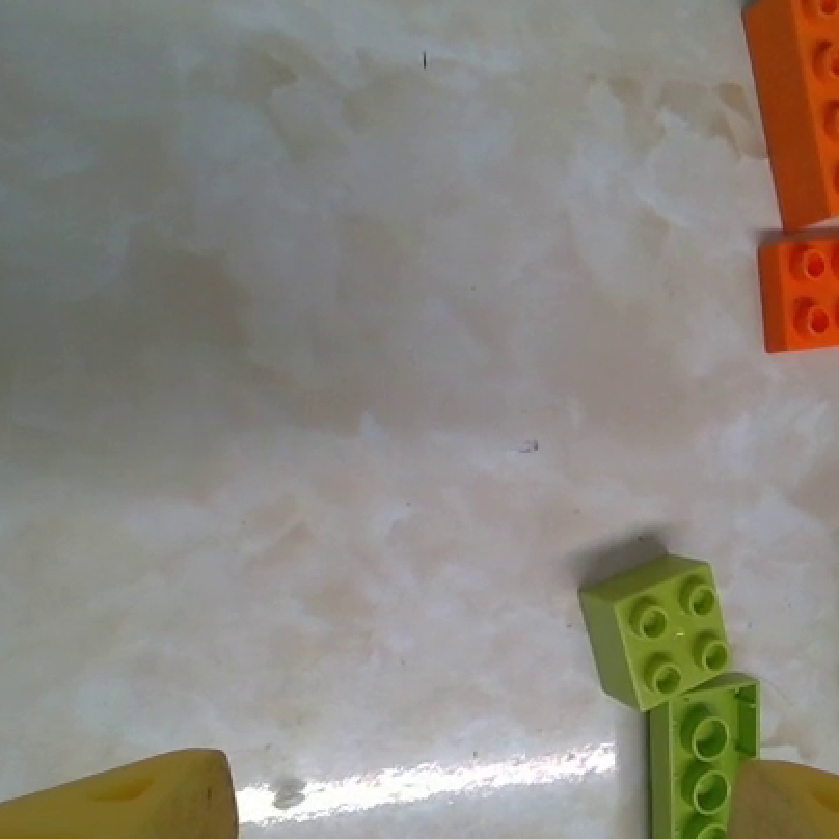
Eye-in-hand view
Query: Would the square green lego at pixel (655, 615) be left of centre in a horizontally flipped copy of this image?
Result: yes
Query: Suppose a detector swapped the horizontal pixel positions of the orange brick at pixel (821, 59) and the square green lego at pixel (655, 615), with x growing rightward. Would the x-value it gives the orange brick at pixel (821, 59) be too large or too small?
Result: too small
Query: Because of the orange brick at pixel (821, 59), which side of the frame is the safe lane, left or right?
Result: left
